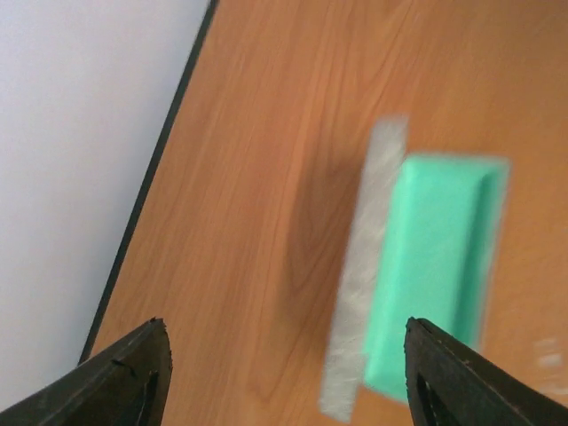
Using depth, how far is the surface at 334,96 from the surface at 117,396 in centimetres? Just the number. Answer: 27.8
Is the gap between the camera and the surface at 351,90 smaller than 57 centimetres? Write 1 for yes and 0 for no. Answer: 1
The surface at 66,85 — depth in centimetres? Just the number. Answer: 31.1
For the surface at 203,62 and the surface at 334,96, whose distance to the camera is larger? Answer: surface at 203,62
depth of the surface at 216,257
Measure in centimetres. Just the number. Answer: 31.8
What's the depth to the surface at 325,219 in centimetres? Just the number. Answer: 28.0
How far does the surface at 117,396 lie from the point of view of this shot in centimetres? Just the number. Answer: 6.7
